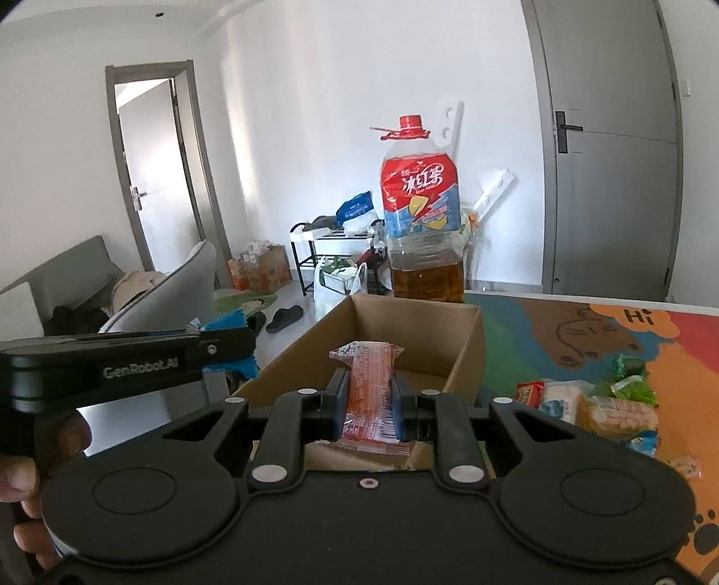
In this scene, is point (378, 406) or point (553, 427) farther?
point (378, 406)

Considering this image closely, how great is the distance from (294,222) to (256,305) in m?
0.680

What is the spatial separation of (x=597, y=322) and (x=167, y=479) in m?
0.531

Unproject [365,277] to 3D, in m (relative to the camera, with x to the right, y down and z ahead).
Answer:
(-0.023, -0.116, 1.911)

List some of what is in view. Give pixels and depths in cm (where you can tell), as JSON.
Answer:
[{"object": "open cardboard box", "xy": [467, 351], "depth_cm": 26.3}, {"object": "red snack packet", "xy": [370, 396], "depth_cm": 12.3}, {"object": "colourful table", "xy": [561, 333], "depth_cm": 41.7}, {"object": "blue packet", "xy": [226, 323]}]

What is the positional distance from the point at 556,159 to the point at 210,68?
2.626m

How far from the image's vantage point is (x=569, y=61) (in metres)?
1.194

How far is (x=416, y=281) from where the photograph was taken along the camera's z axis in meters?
0.472

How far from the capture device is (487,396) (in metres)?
0.343

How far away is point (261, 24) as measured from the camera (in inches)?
69.51

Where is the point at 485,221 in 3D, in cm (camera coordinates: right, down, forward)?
(67.8, -44.2, 183.8)

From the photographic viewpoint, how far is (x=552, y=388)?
302 mm

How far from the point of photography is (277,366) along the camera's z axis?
289 mm

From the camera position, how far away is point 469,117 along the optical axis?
159.6cm

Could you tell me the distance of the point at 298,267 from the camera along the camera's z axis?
238.2cm

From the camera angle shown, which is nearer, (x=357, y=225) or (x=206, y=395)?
(x=206, y=395)

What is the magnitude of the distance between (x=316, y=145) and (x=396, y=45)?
2.802 feet

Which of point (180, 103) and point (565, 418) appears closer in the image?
point (565, 418)
